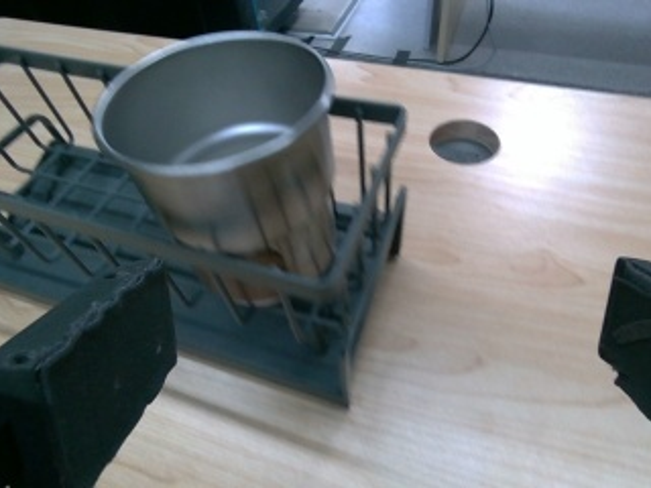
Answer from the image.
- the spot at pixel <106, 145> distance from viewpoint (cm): 13.7
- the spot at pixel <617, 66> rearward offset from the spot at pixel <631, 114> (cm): 112.1
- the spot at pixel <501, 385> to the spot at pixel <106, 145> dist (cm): 19.2
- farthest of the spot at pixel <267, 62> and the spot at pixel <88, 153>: spot at pixel <88, 153>
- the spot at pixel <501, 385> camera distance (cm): 20.7
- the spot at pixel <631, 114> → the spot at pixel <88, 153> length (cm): 37.6
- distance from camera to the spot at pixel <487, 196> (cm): 28.1
